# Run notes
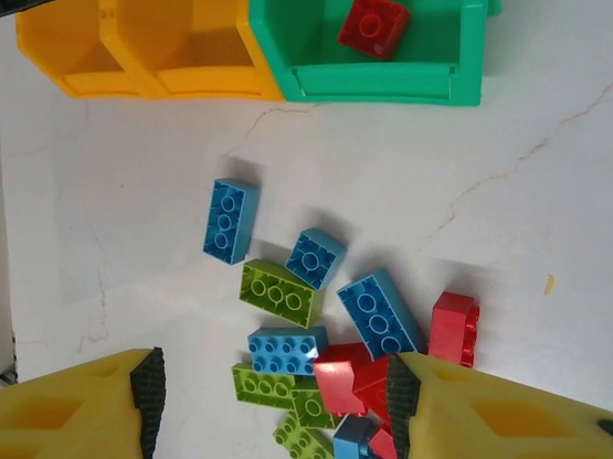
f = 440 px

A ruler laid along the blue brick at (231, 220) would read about 6.7 centimetres.
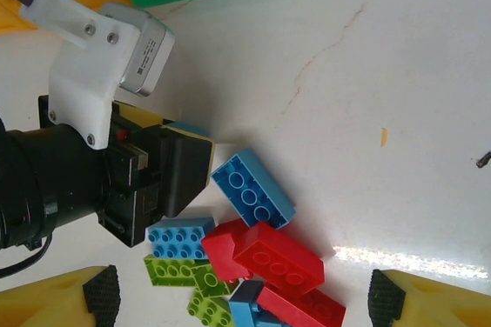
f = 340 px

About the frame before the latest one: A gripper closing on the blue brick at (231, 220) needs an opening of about 3.8 centimetres.
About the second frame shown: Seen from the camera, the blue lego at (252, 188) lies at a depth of 25.6 centimetres.
